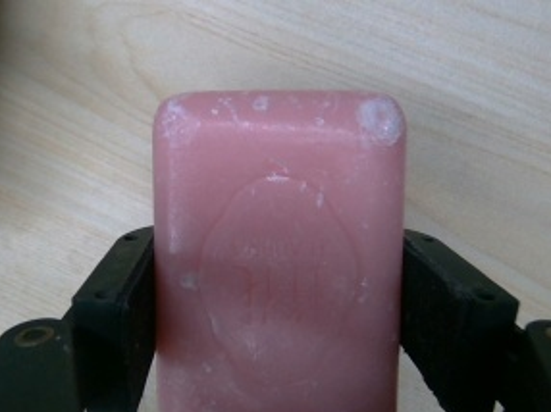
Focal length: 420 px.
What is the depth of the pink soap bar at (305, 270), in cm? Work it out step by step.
Physical span ≈ 4.7 cm
Edges: (157, 270), (399, 270)
Apparent span = 399 - 157 = 242 px
Distance from the camera = focal length * physical span / apparent span = 420 * 4.7 / 242 = 8.2 cm
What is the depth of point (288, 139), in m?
0.075
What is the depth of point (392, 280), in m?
0.080
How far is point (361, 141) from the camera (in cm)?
7.4
